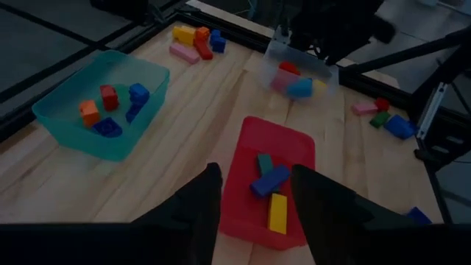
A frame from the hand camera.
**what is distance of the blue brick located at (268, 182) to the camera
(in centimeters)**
37.3 centimeters

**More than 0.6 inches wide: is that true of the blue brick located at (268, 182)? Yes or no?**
Yes

